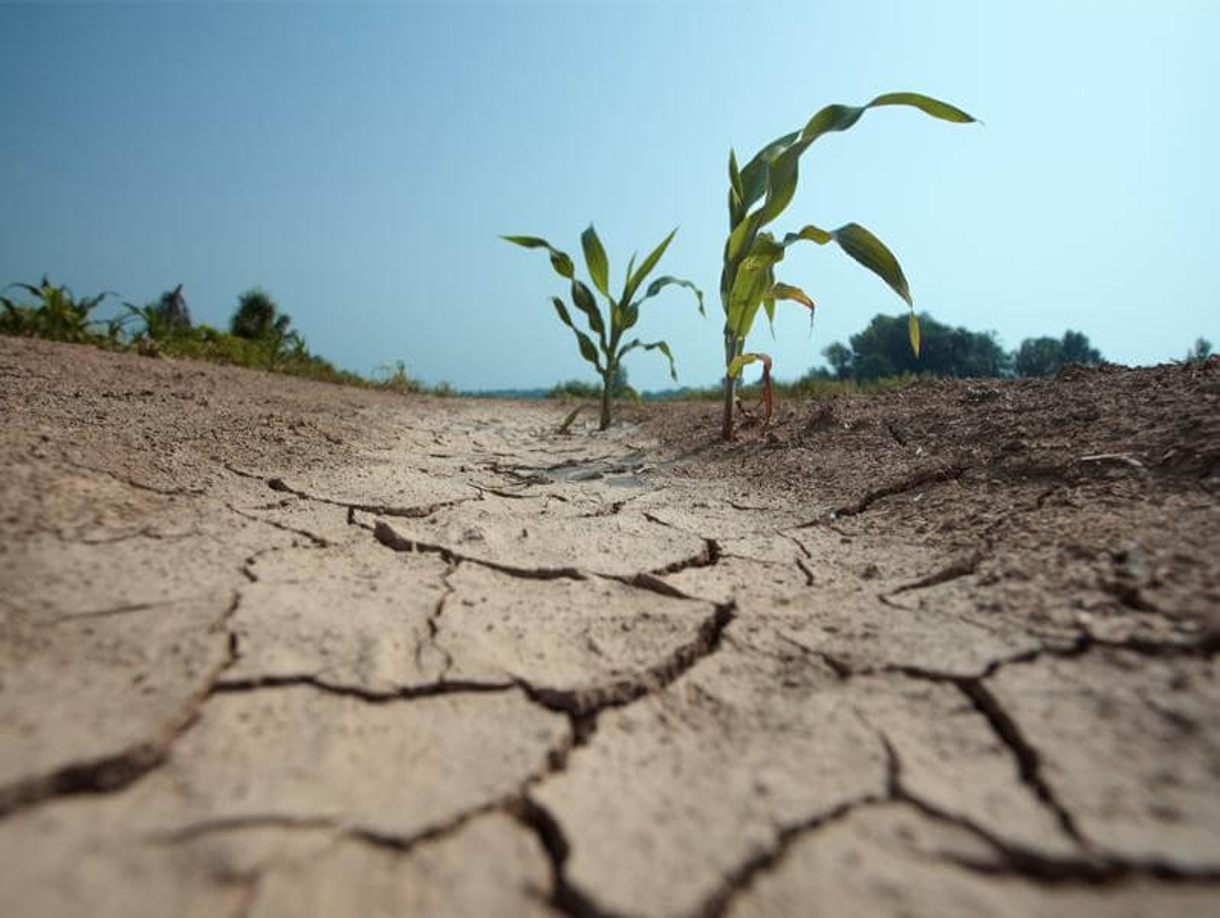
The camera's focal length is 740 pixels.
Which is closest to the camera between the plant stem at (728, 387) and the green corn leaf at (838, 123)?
the green corn leaf
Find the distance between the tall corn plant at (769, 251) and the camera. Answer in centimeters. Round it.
around 81 centimeters
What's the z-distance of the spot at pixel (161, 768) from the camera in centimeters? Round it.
around 33 centimeters
